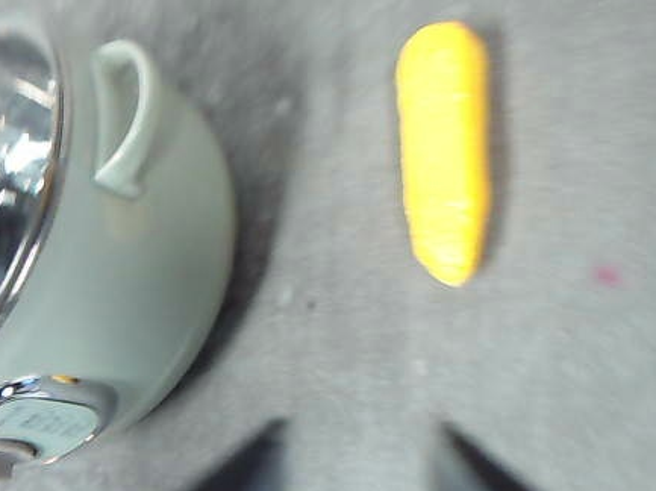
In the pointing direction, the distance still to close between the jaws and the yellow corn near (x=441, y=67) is 25 cm.
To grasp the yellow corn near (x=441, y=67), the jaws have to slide right.
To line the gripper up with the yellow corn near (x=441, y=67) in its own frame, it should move 4 cm to the right and 6 cm up.
